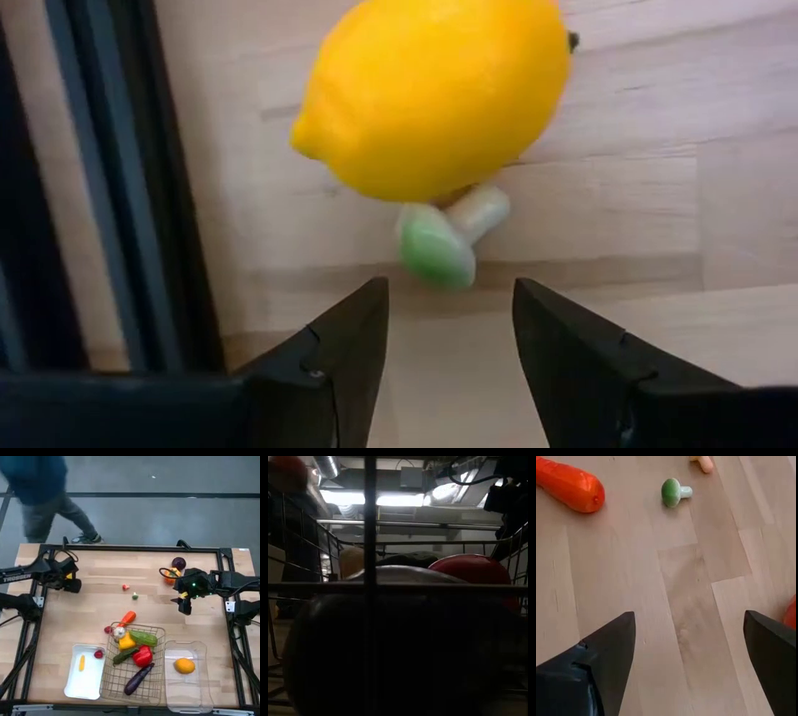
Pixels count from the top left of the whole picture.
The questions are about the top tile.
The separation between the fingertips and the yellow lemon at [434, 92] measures 5.5 cm.
